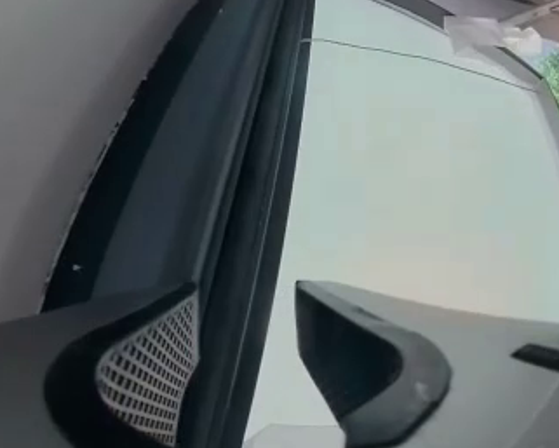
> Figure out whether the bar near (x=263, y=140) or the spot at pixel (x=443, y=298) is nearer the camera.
The bar near (x=263, y=140)
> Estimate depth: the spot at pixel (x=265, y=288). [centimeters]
15.4 centimeters
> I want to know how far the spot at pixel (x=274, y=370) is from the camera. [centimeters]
23.4 centimeters
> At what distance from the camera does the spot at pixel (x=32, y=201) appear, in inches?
5.0 inches
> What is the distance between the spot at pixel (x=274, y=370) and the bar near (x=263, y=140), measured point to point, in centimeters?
19.8 centimeters
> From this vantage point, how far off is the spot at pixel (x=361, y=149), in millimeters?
312 millimeters
